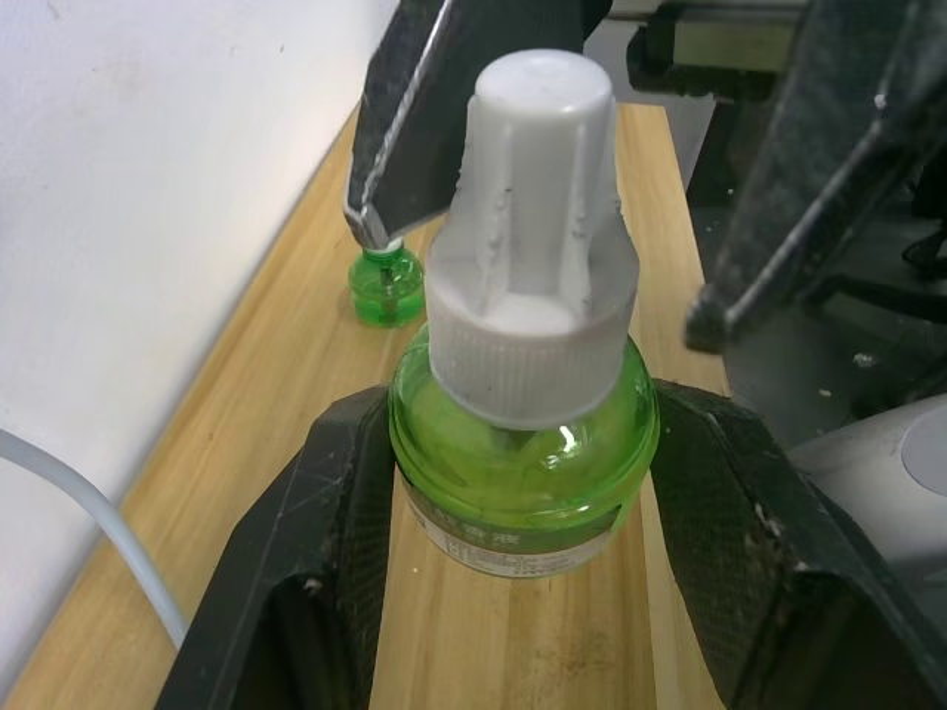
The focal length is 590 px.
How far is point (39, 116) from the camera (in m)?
0.216
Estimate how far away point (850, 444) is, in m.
0.319
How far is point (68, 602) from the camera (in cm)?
24.0
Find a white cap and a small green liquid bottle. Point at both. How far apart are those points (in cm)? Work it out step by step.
White cap: at (530, 281), depth ≈ 6.0 cm
Small green liquid bottle: at (386, 280), depth ≈ 32.2 cm
Difference in the image plane ≈ 6.0 cm
Depth difference = 32.2 − 6.0 = 26.2 cm
Total distance = √(difference in the image plane² + depth difference²) = √(6.0² + 26.2²) = 26.9 cm
